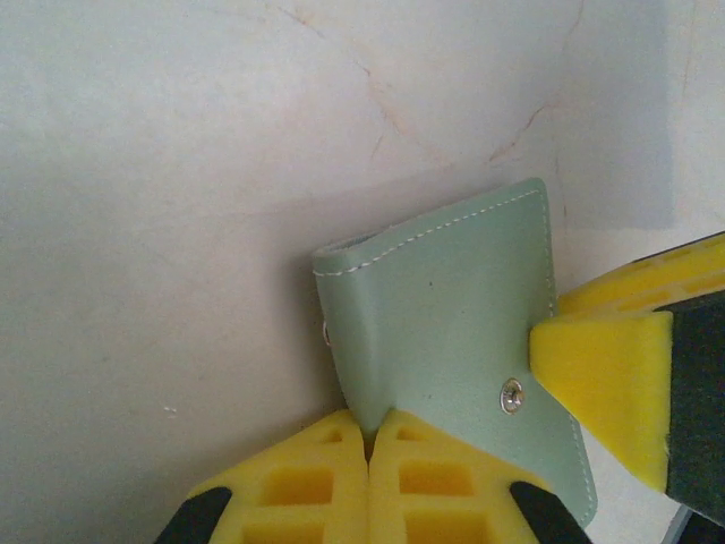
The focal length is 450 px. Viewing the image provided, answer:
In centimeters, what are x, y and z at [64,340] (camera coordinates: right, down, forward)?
(-4.3, 1.0, 6.3)

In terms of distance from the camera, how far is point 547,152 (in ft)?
0.458

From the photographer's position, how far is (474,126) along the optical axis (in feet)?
0.383

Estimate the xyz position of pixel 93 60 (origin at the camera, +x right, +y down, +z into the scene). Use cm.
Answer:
(-3.9, -3.0, 6.3)

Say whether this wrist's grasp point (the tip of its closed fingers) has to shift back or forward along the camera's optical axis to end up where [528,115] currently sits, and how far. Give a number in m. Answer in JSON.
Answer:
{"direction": "forward", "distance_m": 0.039}

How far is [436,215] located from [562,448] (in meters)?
0.084

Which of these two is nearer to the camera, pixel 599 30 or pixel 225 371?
pixel 225 371

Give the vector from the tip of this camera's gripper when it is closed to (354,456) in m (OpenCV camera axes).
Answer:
(-0.003, -0.005, -0.022)

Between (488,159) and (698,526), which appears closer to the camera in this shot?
(488,159)

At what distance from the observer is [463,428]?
0.103 metres

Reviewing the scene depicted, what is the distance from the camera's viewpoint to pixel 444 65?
108 millimetres

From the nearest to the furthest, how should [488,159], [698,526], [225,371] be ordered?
[225,371]
[488,159]
[698,526]

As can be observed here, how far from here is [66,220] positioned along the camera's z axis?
0.062m

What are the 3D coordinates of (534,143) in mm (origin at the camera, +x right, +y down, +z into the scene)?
(52, -39, 135)

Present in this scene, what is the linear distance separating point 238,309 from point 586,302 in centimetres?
10.0

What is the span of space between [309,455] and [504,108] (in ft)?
0.341

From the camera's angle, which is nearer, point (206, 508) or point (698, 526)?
point (206, 508)

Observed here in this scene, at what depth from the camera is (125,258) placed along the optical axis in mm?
67

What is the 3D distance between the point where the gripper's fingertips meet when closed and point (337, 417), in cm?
1.1

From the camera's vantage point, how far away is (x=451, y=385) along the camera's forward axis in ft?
0.326

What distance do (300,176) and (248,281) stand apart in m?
0.022

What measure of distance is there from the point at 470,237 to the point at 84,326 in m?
0.076

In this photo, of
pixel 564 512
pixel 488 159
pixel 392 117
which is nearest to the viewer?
pixel 564 512

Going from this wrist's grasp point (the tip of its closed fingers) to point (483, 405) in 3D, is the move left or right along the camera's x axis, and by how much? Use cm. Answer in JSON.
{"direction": "right", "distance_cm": 2.7}

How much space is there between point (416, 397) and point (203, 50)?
7.6 cm

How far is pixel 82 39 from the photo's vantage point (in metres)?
0.062

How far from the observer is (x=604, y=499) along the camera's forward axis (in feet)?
0.602
